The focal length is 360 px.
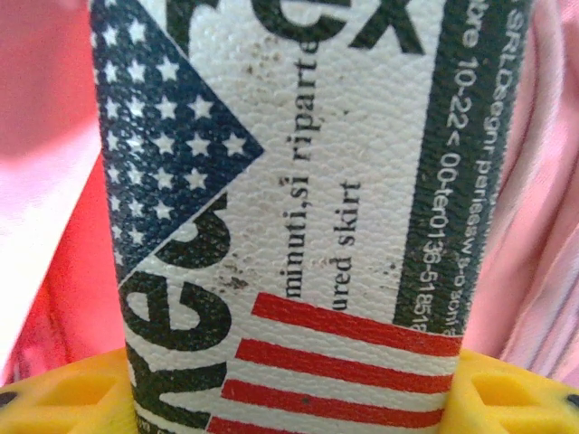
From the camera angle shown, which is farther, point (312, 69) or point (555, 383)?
point (555, 383)

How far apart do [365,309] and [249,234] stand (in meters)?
0.022

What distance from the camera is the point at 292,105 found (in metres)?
0.047

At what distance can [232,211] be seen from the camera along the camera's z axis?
0.167ft

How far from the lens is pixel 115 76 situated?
0.152 ft

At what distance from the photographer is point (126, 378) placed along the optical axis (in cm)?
6.9

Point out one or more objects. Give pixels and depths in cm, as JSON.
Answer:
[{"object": "round pencil case", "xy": [308, 226], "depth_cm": 5.2}]

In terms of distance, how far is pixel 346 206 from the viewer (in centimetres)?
5.1

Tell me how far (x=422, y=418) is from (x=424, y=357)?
0.013 metres

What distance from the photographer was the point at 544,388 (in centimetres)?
6.6

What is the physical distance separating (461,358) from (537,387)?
15mm

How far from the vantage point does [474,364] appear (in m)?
0.074

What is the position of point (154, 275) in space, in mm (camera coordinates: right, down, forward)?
(-20, 8, 53)

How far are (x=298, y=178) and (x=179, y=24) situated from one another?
0.081ft

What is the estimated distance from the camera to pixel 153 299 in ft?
0.179

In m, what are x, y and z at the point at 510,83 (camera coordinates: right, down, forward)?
(0.030, -0.019, 0.049)
